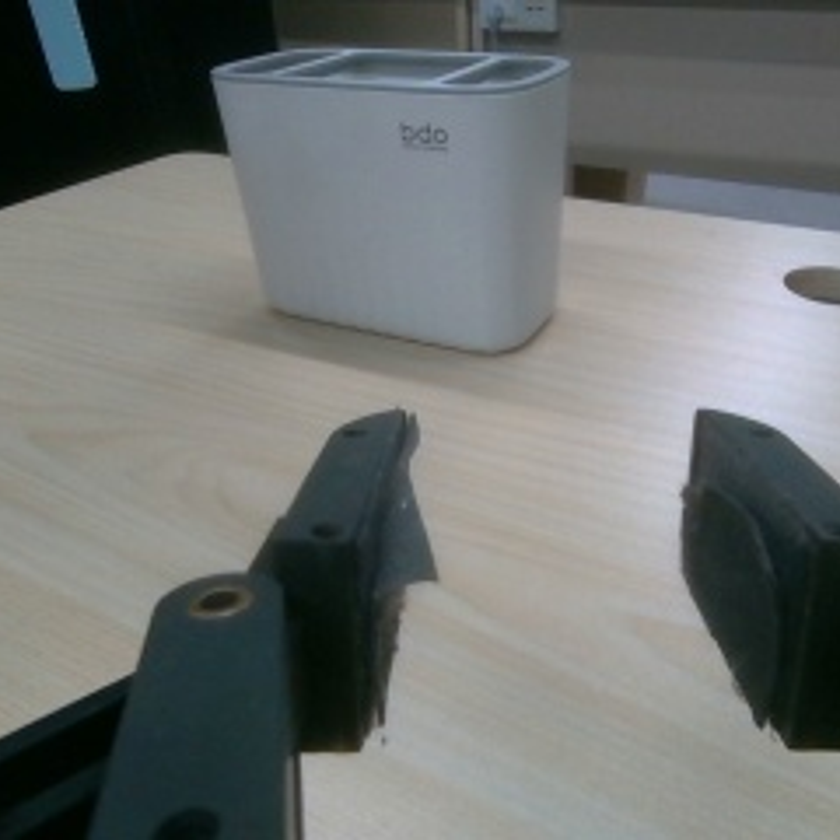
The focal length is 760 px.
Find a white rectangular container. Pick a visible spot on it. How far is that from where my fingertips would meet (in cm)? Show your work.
Where the fingertips would meet: at (542, 464), depth: about 11.2 cm
White rectangular container: at (397, 145), depth: about 29.4 cm
Forward = object depth - fingertip depth = 29.4 - 11.2 = 18.2 cm
Right of the fingertips: about -4.1 cm
Down from the fingertips: about -11.3 cm
Straight-line distance = sqrt(forward^2 + right^2 + down^2) = sqrt(18.2^2 + (-4.1)^2 + (-11.3)^2) = 21.8 cm
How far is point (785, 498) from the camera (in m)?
0.078
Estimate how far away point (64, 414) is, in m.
0.309
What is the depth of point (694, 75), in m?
1.480
